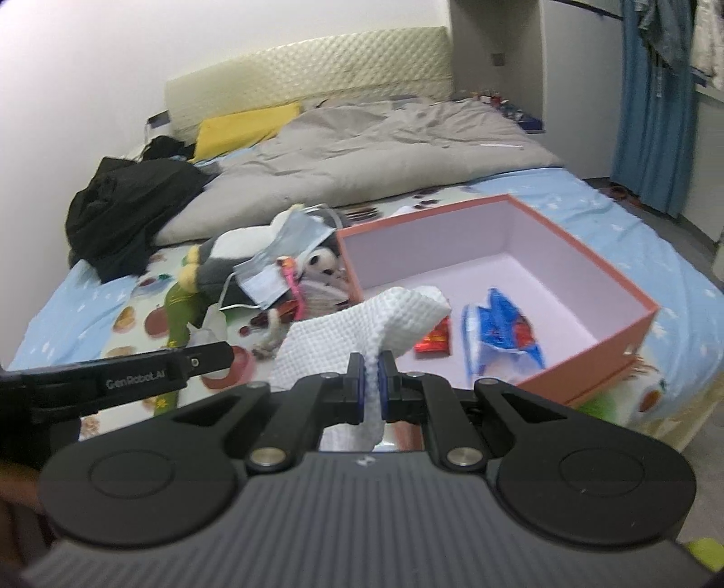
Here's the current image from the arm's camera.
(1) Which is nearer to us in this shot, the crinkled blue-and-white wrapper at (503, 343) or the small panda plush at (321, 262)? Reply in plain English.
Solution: Looks like the crinkled blue-and-white wrapper.
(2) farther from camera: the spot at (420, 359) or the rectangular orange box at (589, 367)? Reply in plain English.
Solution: The spot at (420, 359), it's more distant.
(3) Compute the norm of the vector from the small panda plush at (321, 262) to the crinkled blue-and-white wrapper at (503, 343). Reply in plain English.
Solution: 28.7 centimeters or so.
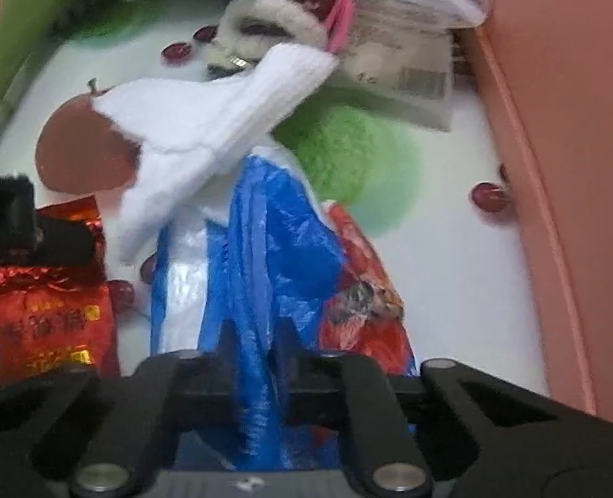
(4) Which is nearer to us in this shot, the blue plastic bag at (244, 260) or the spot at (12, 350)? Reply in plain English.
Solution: Looks like the blue plastic bag at (244, 260).
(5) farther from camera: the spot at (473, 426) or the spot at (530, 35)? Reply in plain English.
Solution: The spot at (530, 35), it's more distant.
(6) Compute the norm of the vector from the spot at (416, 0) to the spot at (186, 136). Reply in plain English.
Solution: 14.0 centimeters or so.
